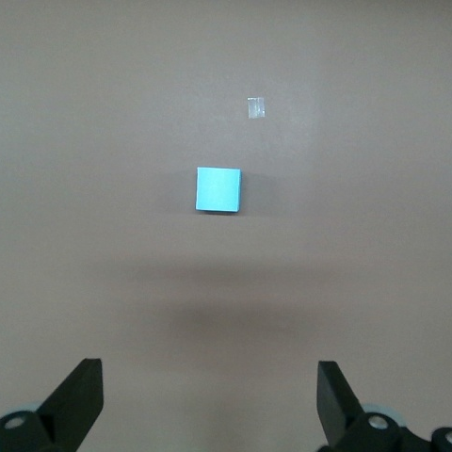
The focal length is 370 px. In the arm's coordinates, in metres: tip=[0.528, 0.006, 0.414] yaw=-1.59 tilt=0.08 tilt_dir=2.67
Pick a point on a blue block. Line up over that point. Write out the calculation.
Blue block: at (217, 184)
Where the gripper would land: (237, 227)
Offset right in the picture ≈ -0.023 m
Offset up in the picture ≈ 0.071 m
Picture right, in the arm's axes = (cos(yaw), sin(yaw)) = (cos(-1.59), sin(-1.59)) = (-0.019, -1.000)
Picture up, in the arm's axes = (-sin(yaw), cos(yaw)) = (1.000, -0.019)
Move = offset right × picture right + offset up × picture up = -0.023 × (-0.019, -1.000) + 0.071 × (1.000, -0.019) = (0.071, 0.022) m
New position = tip + move = (0.528, 0.006) + (0.071, 0.022) = (0.599, 0.028) m
Length of the move = √(0.071² + 0.022²) = 0.074 m
Lined up already (within 0.02 m)? 0.074 ≥ 0.02, so no
